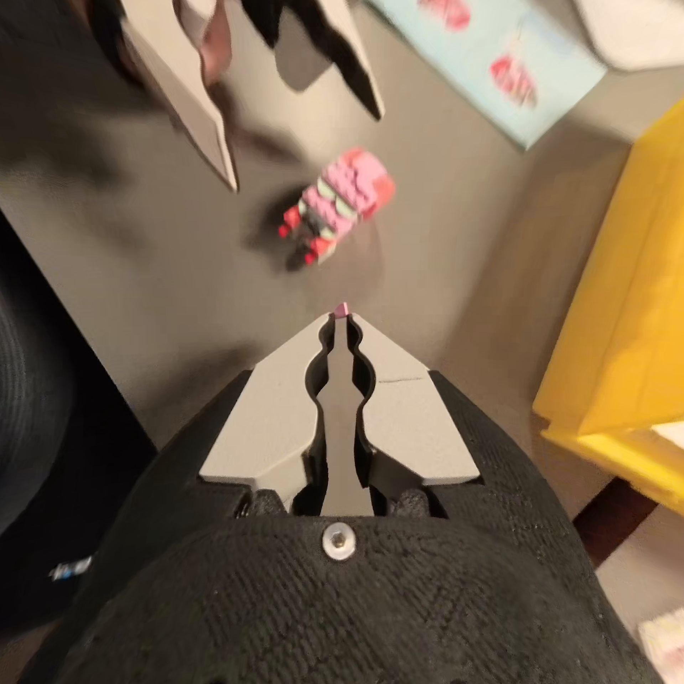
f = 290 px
nearer item, the spot at pixel (275,407) vs the spot at pixel (16,11) = The spot at pixel (275,407)
farther from camera (the spot at pixel (358,461) vs the spot at pixel (573,254)) = The spot at pixel (573,254)
distance from camera to the spot at pixel (669,548) = 192 millimeters
distance camera to the spot at pixel (304,306) = 201 millimeters
